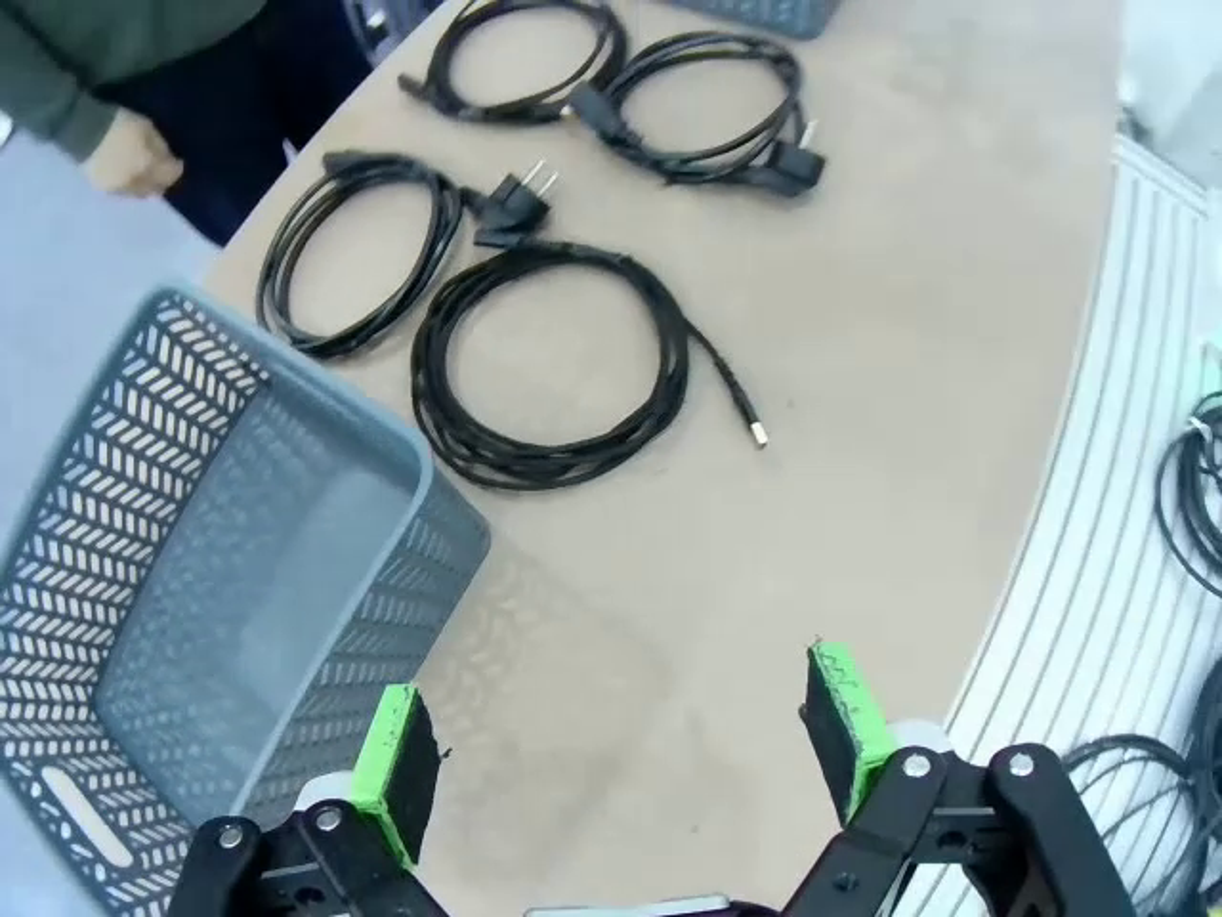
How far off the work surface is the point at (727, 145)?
Approx. 19 mm.
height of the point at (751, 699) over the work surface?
Approx. 0 mm.
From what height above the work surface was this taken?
Approx. 377 mm.
